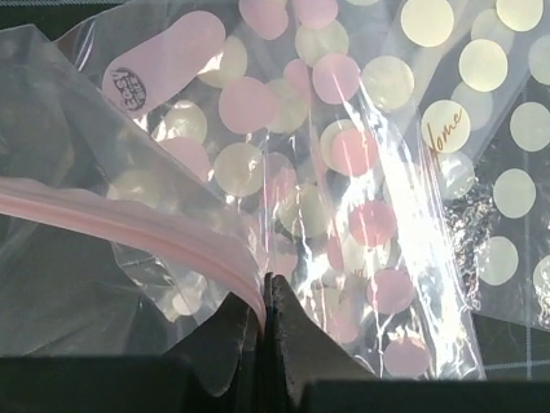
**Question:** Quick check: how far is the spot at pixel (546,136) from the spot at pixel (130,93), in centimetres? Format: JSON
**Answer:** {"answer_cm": 24}

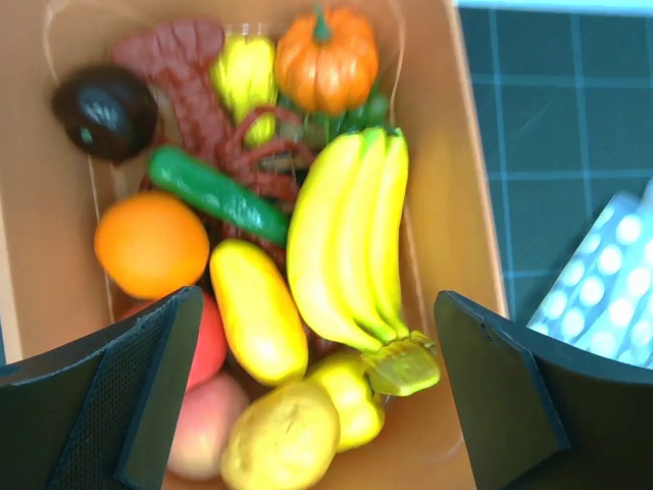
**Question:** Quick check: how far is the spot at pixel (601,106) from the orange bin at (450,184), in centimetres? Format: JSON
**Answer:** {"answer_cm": 32}

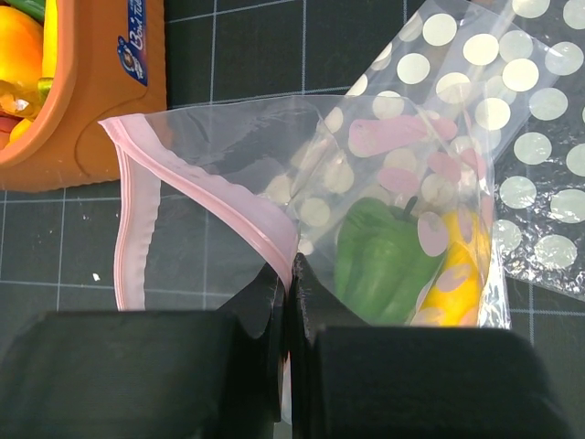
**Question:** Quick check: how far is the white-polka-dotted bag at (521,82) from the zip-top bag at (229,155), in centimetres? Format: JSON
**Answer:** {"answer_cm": 28}

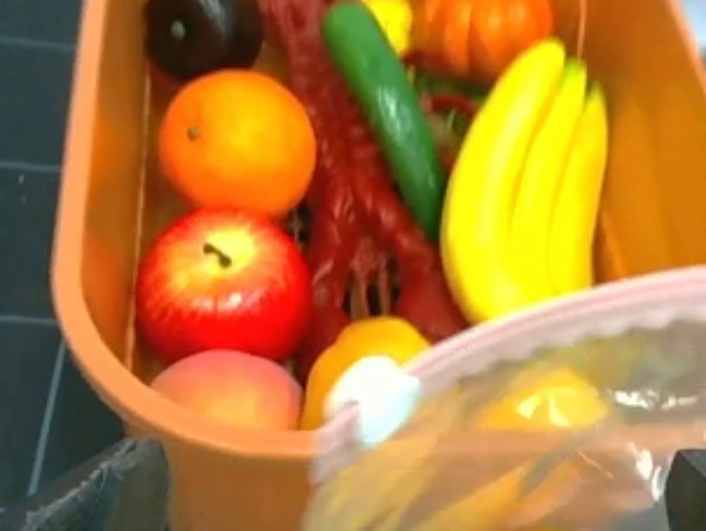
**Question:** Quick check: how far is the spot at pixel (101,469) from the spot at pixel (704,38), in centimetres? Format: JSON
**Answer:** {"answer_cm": 70}

